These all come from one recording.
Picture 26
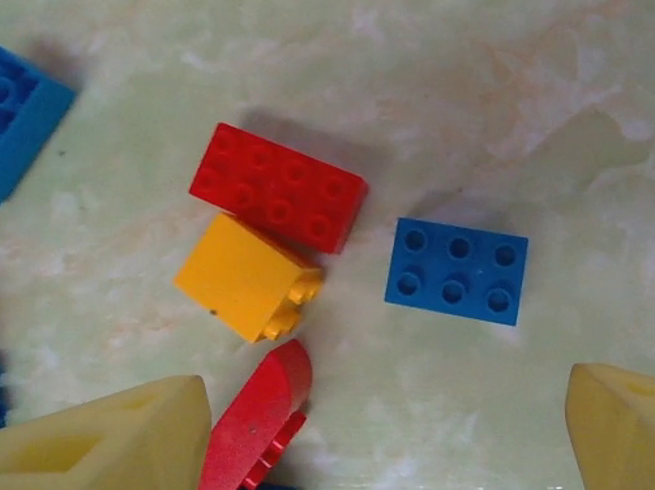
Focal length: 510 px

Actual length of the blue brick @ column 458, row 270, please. The physical length of the blue brick @ column 458, row 270 comes to roughly 48 millimeters.
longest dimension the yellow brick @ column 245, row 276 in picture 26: The maximum extent of the yellow brick @ column 245, row 276 in picture 26 is roughly 49 millimeters.
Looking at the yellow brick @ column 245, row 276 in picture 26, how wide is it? The yellow brick @ column 245, row 276 in picture 26 is approximately 33 millimeters in width.
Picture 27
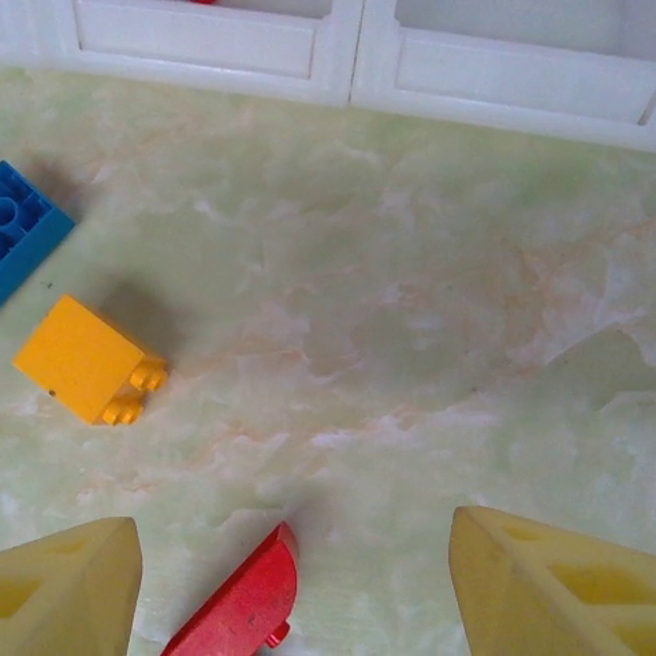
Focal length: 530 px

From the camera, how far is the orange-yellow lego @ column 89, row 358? The depth of the orange-yellow lego @ column 89, row 358 is 188 millimeters.
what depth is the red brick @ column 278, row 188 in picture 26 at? The camera's distance to the red brick @ column 278, row 188 in picture 26 comes out to 194 millimeters.
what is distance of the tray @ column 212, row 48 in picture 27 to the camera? The distance from the camera to the tray @ column 212, row 48 in picture 27 is 197 millimeters.
